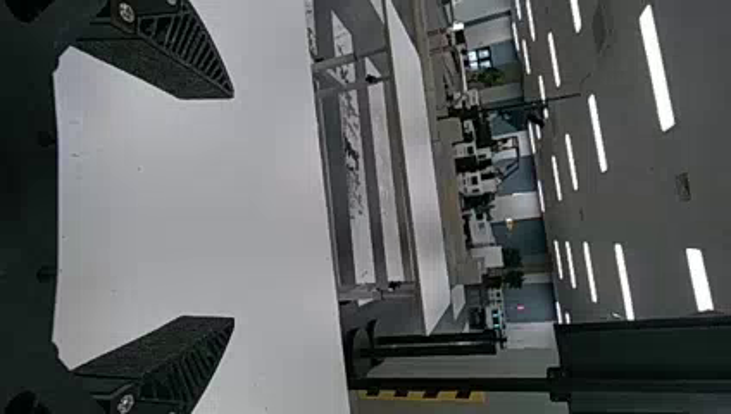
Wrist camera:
> What's the camera's distance to the spot at <428, 85>, in metres? Format: JSON
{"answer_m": 6.84}
> What's the camera's distance to the spot at <343, 175>, in metres? Format: JSON
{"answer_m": 2.68}
> What's the camera's distance to the spot at <578, 209>, in metres? Format: JSON
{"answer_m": 8.31}
> What's the camera's distance to the spot at <630, 349>, in metres? Format: JSON
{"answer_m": 1.40}
